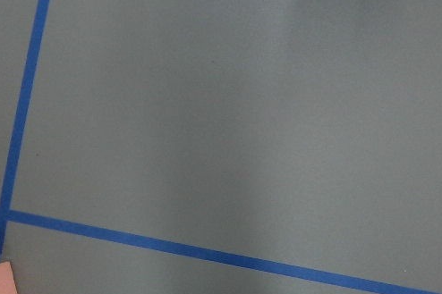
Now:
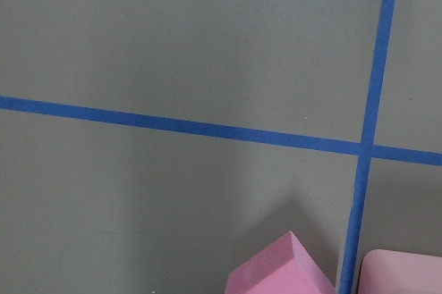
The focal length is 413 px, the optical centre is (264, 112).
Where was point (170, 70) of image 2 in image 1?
[284, 219]
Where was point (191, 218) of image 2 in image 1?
out of view
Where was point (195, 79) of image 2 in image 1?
[306, 229]
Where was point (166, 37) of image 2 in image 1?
[282, 189]
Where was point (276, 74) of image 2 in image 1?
[380, 229]
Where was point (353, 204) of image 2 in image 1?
out of view
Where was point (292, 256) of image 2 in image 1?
out of view
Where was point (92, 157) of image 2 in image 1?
[206, 293]
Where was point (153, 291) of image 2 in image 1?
out of view
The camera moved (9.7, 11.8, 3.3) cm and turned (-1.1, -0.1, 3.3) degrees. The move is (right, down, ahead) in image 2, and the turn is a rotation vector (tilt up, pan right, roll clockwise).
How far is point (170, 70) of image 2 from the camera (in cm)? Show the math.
Match in image 1: (284, 219)
Lens distortion: small
Without the rotation = (284, 219) rotated by (1.1, 0.1, -3.3) degrees = (290, 209)
Shift in y = 209 - 70 = 139 px
Pixels from centre = 209 - 112 = 97 px
Depth = (focal length * move down - pixels from centre * move ahead) / shift = (413 * 11.8 - 97 * 3.3) / 139 = (4873.4 - 320.1) / 139 = 4553.3 / 139 = 32.8 cm
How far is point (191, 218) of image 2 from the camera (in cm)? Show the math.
Match in image 1: out of view, so can't triangulate
Estimated depth ≈ 32.9 cm
